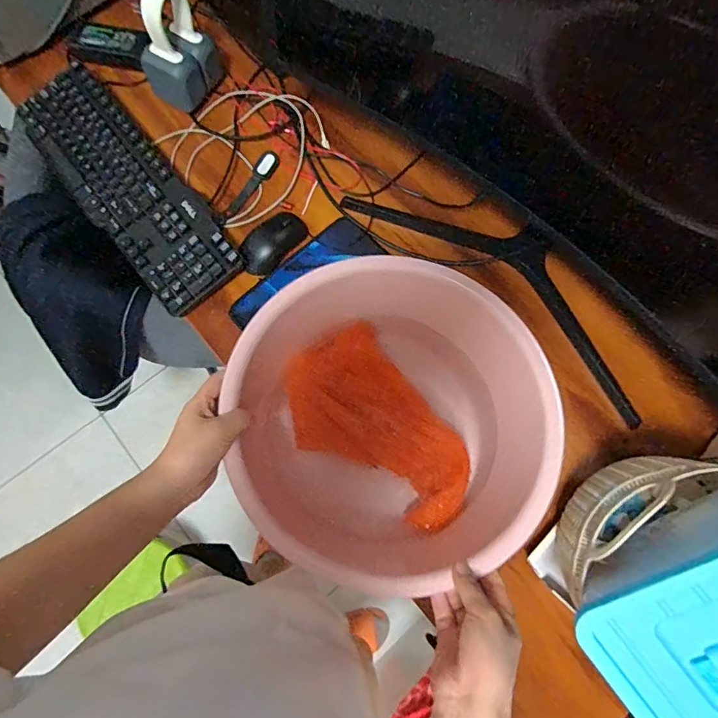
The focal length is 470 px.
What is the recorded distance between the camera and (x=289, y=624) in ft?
1.446

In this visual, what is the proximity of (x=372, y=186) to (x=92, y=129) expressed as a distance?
1.453 ft

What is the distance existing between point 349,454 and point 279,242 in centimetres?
33.6

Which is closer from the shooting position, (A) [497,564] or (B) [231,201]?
(A) [497,564]

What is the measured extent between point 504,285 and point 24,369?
1576 mm

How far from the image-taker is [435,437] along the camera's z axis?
57.3 cm

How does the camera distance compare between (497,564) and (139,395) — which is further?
(139,395)

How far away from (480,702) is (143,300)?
70.5 cm

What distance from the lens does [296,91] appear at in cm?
81.0

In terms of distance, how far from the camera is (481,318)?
1.797 feet

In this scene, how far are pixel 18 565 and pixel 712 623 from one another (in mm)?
556

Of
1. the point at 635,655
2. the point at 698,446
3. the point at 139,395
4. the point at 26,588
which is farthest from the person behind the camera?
the point at 139,395

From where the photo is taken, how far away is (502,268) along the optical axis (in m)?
0.718

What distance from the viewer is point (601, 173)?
0.680 metres

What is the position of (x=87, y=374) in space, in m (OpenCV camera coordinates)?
(-0.496, 0.028, 0.845)

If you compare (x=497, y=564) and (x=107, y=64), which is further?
(x=107, y=64)

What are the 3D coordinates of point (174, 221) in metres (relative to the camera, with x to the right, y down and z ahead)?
(-0.268, -0.199, 0.674)

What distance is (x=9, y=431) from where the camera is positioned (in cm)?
174.2

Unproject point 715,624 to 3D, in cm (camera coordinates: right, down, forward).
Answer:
(28.8, 21.4, 39.7)

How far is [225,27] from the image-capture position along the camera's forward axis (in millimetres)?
828

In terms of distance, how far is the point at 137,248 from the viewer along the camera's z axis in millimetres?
676

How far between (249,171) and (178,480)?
0.518m

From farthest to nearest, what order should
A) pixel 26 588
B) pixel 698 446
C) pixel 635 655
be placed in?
1. pixel 698 446
2. pixel 635 655
3. pixel 26 588
